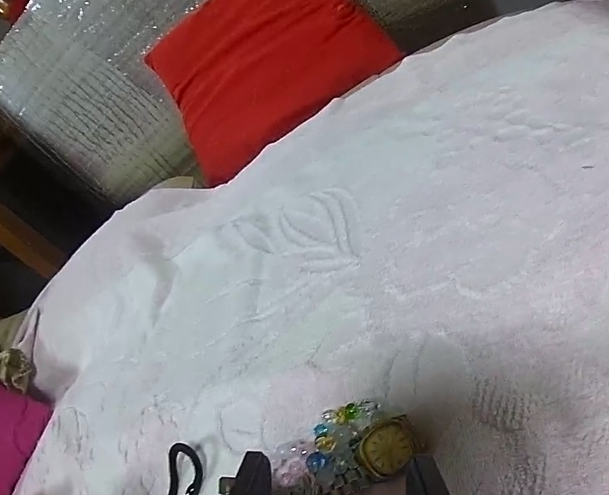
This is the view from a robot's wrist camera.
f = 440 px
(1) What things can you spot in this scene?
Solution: I can see a white blanket, a red cushion, a watch, colorful beads, a black loop, something bright pink at the left edge and a shiny silver sheet.
(2) Is the watch near (386,450) nearer to the camera than the point at (544,155), or the other way round?
Solution: watch near (386,450)
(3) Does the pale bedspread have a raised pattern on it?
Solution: Yes, it does.
(4) Estimate how far from the lens the point at (13,265) is. Give it in millimeters.
Solution: 961
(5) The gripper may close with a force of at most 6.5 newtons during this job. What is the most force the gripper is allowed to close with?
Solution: The gripper may close with at most 6.5 newtons.
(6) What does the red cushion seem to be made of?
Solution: Soft fabric
(7) Next: depth of the point at (35,354) minus depth of the point at (602,440). Give it in millimeters.
Solution: 576
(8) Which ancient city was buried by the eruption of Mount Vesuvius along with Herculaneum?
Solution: Pompeii
